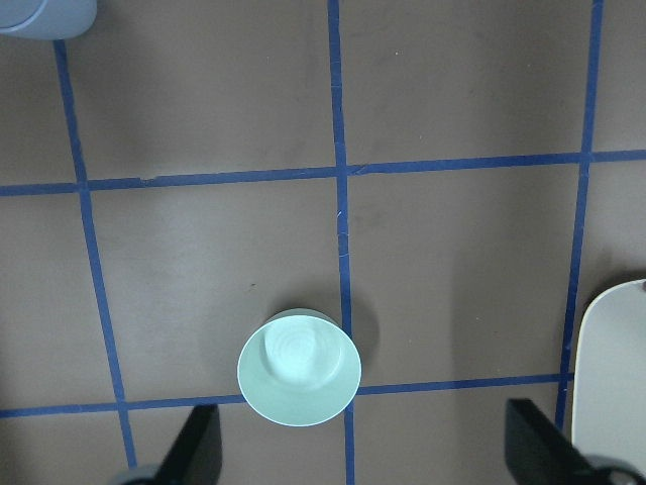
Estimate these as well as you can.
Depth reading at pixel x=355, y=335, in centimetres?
49.3 cm.
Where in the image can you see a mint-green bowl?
x=299, y=366
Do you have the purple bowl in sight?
No.
